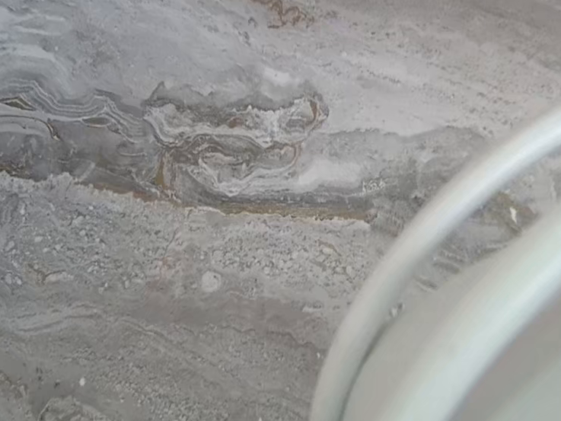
### depth from camera for point x=359, y=272
Answer in inches. Leave out the unit.
10.2

### depth from camera for point x=305, y=307
Answer in inches. Leave out the unit.
10.2

### depth from camera for point x=207, y=294
Answer in inches. Leave out the unit.
10.6

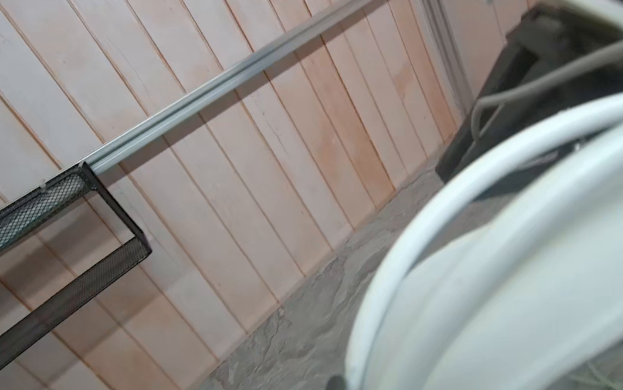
### depth from camera for point x=177, y=141
Answer in inches. Leave out the unit.
27.2

### depth from camera for point x=153, y=257
Answer in inches. Leave out the unit.
27.6

### depth from camera for point x=196, y=13
Answer in inches. Leave out the unit.
26.6

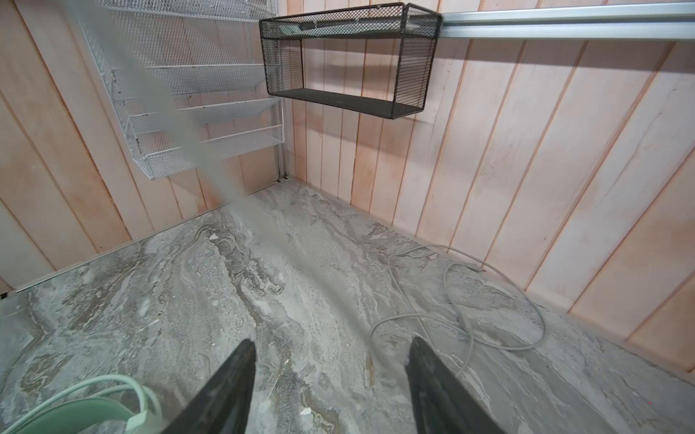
### depth from camera for point x=592, y=73
Answer in inches. Leave out the unit.
12.7

### depth from camera for point x=383, y=404
Answer in inches. Leave out the unit.
11.6

### depth from camera for point x=272, y=33
Answer in inches. Leave out the unit.
19.3

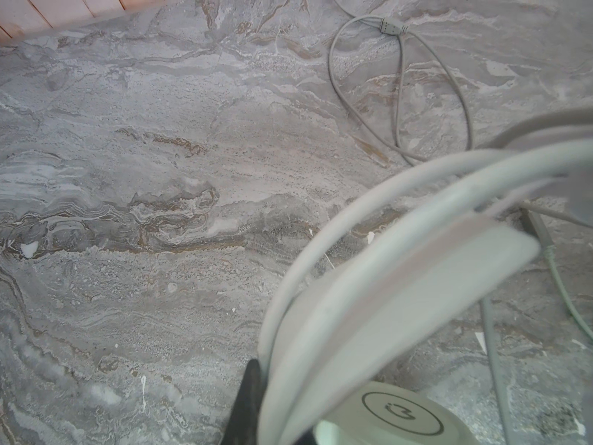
### depth from camera for point x=53, y=352
Answer in inches. Leave out the unit.
8.9

### depth from camera for point x=270, y=38
Answer in inches. Leave out the unit.
13.3

### depth from camera for point x=511, y=116
Answer in inches. Leave out the unit.
12.6

